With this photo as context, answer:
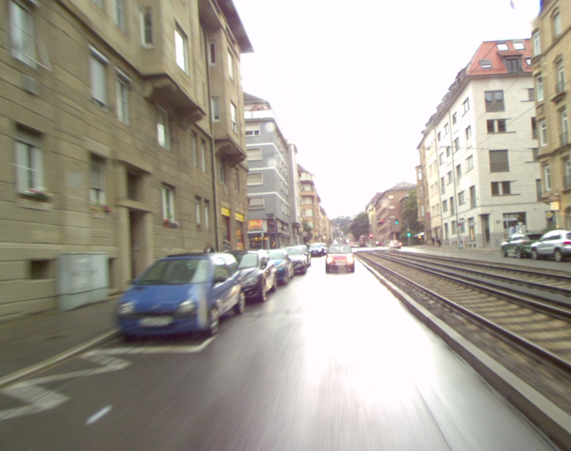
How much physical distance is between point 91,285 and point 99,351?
15.0 ft

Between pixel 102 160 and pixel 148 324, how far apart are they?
777 centimetres

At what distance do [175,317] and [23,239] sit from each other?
489 cm

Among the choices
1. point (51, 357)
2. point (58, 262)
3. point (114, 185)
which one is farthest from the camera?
point (114, 185)

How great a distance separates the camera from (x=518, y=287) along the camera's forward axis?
38.7 feet

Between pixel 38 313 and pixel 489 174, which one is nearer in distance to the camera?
pixel 38 313

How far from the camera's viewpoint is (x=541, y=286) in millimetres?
12203

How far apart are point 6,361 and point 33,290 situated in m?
3.60

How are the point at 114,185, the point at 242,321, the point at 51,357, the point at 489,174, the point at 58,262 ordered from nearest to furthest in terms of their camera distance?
1. the point at 51,357
2. the point at 242,321
3. the point at 58,262
4. the point at 114,185
5. the point at 489,174

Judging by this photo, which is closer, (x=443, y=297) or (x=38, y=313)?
(x=38, y=313)

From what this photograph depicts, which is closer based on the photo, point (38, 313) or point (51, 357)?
point (51, 357)

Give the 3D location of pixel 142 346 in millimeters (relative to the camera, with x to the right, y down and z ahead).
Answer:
(-2370, 2104, 7622)

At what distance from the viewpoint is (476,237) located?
158ft

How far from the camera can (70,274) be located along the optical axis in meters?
10.7

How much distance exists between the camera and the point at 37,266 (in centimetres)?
1024

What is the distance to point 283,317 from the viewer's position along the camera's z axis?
9753 mm

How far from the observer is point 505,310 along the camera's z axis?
8863 millimetres

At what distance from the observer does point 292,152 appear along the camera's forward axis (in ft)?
203

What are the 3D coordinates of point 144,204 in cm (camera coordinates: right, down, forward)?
(-466, -69, 1549)

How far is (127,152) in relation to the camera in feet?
48.7

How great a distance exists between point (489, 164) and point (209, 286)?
4539 cm

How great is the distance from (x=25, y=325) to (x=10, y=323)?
0.38 m

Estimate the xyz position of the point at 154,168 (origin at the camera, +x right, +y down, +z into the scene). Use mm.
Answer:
(-4660, -2067, 16814)
